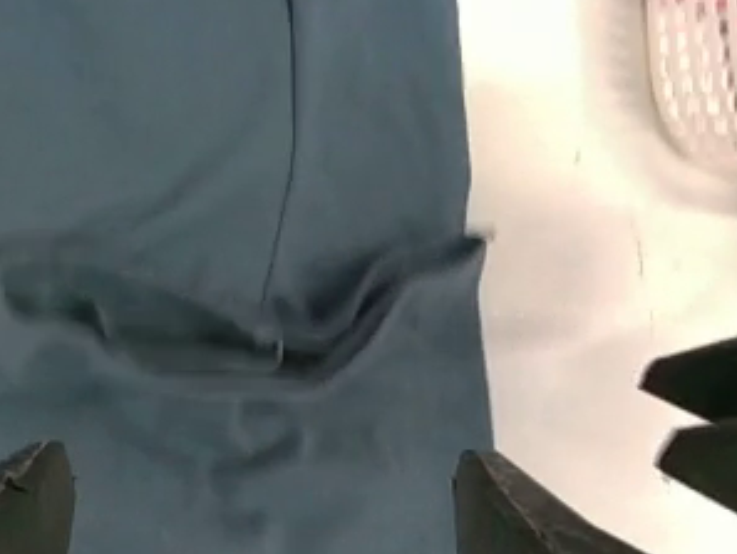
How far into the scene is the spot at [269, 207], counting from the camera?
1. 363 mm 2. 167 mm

1. 363 mm

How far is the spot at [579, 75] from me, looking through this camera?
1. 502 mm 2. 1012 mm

1. 502 mm

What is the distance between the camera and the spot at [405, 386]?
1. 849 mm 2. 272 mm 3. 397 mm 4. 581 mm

3. 397 mm

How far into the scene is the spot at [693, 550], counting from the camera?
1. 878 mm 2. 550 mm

2. 550 mm

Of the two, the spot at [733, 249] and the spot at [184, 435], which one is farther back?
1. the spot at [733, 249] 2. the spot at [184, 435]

1. the spot at [733, 249]

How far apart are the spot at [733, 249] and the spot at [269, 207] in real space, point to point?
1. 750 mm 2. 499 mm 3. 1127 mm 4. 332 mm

4. 332 mm

